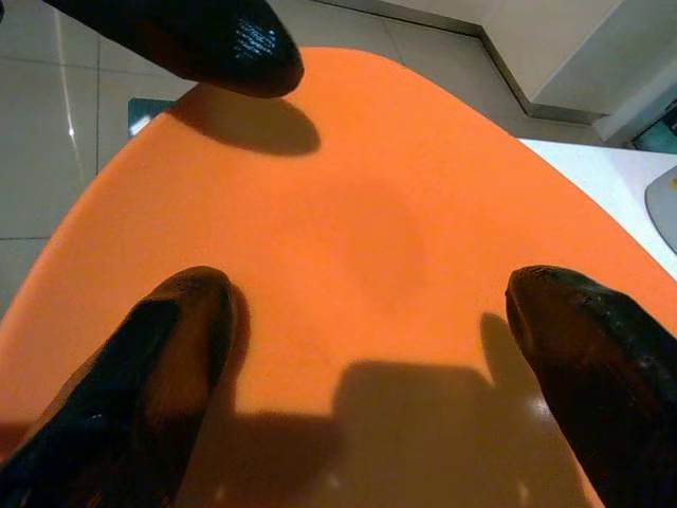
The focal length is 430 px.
### Check which of pixel [246, 273] and pixel [604, 359] is farther from the camera. Tell me briefly.
Of the pair pixel [246, 273] and pixel [604, 359], the one farther out is pixel [246, 273].

### the depth at pixel [107, 347]? Tell me briefly.
Seen from the camera, pixel [107, 347] lies at a depth of 6.6 cm.

### Verify: pixel [617, 174] has smaller depth from the camera than pixel [123, 380]. Return a boolean.
false

### What distance is pixel [575, 329] from the camera at? Tell me briefly.
The camera is separated from pixel [575, 329] by 7.7 cm.

### Where along the depth axis is pixel [203, 175], counting from the camera? Tell me briefly.
In this image, the depth of pixel [203, 175] is roughly 11.9 cm.

